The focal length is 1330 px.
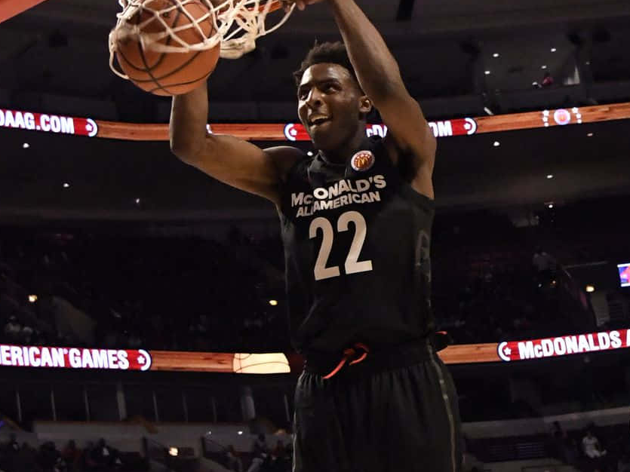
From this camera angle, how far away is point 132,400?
97.4 ft

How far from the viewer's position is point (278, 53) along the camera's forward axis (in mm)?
29616

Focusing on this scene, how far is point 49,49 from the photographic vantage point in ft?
91.6

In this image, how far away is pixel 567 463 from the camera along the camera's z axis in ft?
98.9

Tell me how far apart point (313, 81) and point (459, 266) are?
2942 centimetres

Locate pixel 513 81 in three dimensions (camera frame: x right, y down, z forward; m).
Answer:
(4.88, -3.81, 32.72)

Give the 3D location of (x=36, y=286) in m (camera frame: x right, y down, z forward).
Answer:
(-6.16, 1.11, 29.45)

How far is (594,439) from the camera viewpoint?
1177 inches

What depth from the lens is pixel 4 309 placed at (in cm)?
2798

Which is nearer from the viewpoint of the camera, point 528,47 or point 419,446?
point 419,446

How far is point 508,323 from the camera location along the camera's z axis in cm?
3140

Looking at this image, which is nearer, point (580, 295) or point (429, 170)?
point (429, 170)

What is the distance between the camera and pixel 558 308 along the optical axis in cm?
3194

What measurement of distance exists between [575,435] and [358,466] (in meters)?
28.1

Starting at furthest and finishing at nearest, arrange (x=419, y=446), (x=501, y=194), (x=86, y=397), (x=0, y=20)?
(x=501, y=194) > (x=86, y=397) > (x=0, y=20) > (x=419, y=446)

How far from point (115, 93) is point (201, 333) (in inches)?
226

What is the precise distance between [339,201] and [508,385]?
2977 cm

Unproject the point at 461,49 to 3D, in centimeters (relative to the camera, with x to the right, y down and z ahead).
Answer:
(341, -435, 3098)

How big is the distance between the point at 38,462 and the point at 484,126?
12092mm

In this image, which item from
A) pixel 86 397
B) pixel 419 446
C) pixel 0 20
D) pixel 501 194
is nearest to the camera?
pixel 419 446

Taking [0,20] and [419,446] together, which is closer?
[419,446]

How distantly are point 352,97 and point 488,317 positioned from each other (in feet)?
91.8

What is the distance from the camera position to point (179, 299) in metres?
30.8
